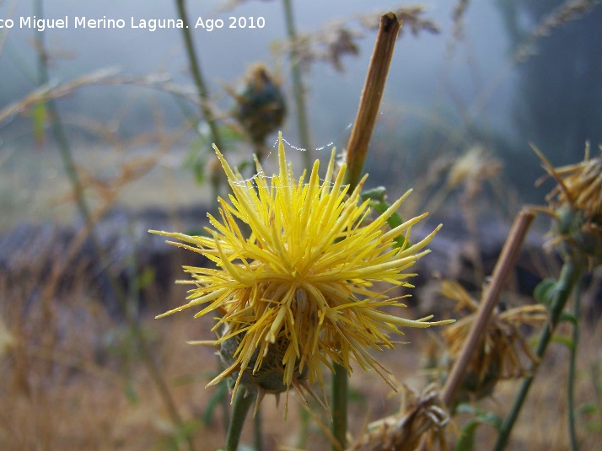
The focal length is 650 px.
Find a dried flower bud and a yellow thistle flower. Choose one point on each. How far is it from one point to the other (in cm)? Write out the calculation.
Dried flower bud: pixel (260, 104), depth ~ 17.1 cm
Yellow thistle flower: pixel (299, 274), depth ~ 8.6 cm
Difference in the image plane ~ 4.2 cm
Depth difference = 17.1 - 8.6 = 8.5 cm
Straight-line distance = sqrt(difference in the image plane**2 + depth difference**2) = sqrt(4.2**2 + 8.5**2) = 9.5 cm
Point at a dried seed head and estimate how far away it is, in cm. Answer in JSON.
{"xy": [494, 346], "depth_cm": 11.8}
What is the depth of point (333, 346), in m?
0.086
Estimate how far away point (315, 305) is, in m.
0.086
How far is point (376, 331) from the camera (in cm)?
8.5
